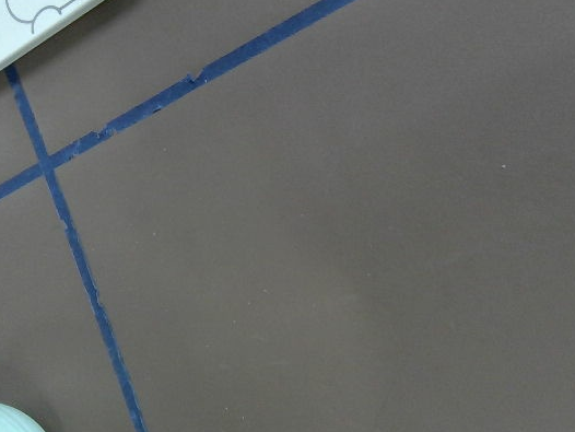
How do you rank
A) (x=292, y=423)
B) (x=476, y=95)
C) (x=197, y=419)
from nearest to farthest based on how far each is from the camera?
(x=476, y=95), (x=292, y=423), (x=197, y=419)

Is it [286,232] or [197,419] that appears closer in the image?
[286,232]

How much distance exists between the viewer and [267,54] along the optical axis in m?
0.31

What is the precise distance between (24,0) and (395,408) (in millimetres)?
372

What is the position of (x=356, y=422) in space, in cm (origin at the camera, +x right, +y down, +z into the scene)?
(4.1, 12.3, 30.2)

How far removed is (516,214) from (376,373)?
12.0cm

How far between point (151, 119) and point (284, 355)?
17.6 cm

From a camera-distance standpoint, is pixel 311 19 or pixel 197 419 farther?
pixel 197 419

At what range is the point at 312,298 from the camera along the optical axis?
307mm

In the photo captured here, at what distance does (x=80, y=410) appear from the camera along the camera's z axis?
0.37 meters

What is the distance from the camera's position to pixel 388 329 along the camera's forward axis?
11.54 inches

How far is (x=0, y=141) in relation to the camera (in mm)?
379

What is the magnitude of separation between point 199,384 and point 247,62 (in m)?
0.21

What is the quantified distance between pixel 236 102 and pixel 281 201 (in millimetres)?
69

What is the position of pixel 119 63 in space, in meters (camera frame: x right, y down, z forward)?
(-0.113, -0.103, 0.342)

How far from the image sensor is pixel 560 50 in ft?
0.84

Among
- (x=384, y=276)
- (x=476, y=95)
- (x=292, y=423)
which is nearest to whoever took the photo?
(x=476, y=95)

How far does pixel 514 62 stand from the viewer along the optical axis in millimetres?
264

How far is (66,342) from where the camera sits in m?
0.37

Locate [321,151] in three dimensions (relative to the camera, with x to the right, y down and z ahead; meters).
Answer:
(0.020, -0.038, 0.300)

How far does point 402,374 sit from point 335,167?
0.13 meters

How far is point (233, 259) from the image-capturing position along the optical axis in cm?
32.2
